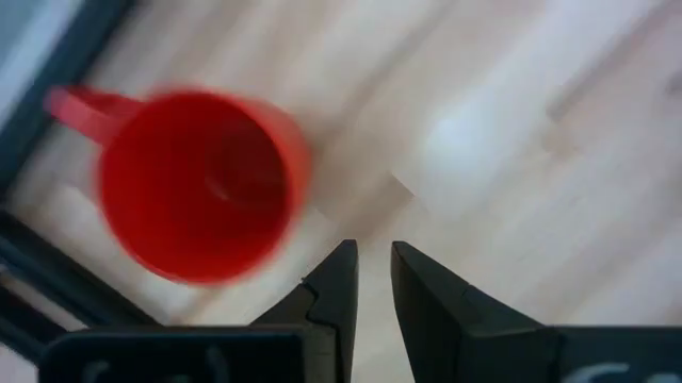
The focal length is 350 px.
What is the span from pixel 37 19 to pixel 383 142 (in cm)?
24.0

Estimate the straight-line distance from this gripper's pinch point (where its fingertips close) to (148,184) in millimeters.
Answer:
124

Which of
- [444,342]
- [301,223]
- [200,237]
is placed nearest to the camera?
[444,342]

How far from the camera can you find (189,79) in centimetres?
22.9

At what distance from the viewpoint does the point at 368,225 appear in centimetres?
24.6

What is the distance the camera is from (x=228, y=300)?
0.863 feet

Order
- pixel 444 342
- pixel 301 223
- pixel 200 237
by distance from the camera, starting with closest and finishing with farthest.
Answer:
1. pixel 444 342
2. pixel 200 237
3. pixel 301 223

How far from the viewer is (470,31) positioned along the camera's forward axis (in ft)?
0.705

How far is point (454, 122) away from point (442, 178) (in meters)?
0.038

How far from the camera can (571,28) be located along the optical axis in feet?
0.694

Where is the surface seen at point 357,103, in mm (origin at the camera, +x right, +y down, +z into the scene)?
(9, -60, 228)

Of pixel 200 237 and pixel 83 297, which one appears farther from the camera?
pixel 83 297

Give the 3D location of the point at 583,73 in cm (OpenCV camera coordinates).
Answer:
(15.2, -7.7, 21.7)

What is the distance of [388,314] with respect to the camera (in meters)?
0.260

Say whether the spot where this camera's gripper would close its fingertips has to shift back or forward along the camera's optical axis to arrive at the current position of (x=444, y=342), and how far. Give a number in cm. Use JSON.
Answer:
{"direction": "back", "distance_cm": 4.6}

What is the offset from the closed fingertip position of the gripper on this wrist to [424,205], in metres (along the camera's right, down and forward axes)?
(0.046, -0.011, 0.131)

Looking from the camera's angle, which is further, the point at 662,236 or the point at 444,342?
the point at 662,236

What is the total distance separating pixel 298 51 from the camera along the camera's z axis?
0.222 metres

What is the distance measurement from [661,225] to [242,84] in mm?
301

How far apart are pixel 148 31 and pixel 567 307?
0.350 metres

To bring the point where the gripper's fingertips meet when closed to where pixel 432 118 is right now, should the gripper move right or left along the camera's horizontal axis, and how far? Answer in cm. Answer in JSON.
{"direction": "right", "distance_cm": 4.8}

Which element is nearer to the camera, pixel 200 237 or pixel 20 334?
pixel 200 237

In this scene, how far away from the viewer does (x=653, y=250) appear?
0.239 m

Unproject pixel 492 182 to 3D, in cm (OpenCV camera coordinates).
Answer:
(10.2, -0.9, 23.5)

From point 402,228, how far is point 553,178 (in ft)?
0.352

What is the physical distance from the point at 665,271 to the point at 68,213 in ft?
1.421

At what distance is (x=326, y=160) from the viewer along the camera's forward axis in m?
0.236
